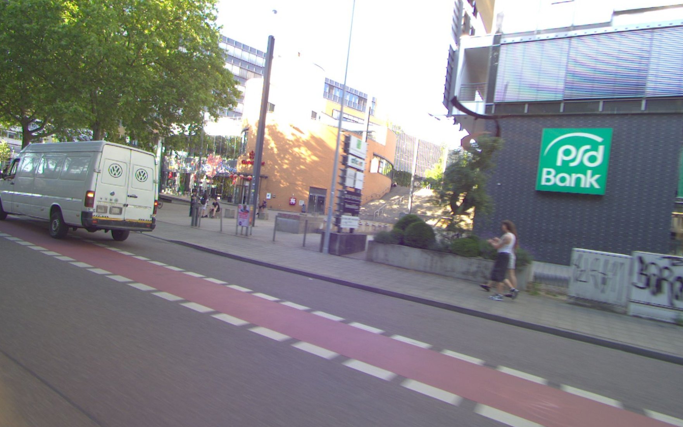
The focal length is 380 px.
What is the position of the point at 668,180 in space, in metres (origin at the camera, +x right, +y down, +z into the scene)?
(12.50, -1.21, 14.78)

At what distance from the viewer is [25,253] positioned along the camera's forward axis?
7708mm

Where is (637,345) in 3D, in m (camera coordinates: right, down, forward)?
(5.05, 2.17, 6.58)

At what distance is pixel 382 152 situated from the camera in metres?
56.9

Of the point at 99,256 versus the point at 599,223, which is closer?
the point at 99,256

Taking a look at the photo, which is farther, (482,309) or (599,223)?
(599,223)

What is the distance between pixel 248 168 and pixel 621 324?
43152 millimetres

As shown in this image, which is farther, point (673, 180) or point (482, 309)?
point (673, 180)

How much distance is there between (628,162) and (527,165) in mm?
3613

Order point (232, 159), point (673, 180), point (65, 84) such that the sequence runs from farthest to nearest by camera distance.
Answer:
point (232, 159)
point (65, 84)
point (673, 180)

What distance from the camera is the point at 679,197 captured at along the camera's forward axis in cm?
1504

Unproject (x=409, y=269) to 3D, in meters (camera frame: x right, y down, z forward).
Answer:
(2.08, 1.64, 11.66)

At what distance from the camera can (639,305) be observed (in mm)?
8555

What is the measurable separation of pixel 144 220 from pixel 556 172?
51.8ft

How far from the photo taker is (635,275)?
8.60 meters

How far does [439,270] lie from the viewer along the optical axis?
36.9 feet

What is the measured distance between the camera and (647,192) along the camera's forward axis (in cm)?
1505

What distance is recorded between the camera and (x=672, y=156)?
14.8m

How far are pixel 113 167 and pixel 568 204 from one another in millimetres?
16783

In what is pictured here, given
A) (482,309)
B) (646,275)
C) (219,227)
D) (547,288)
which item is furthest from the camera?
(219,227)

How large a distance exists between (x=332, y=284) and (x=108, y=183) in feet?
19.7

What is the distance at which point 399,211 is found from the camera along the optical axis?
49.6 meters

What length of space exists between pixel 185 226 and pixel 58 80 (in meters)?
12.8
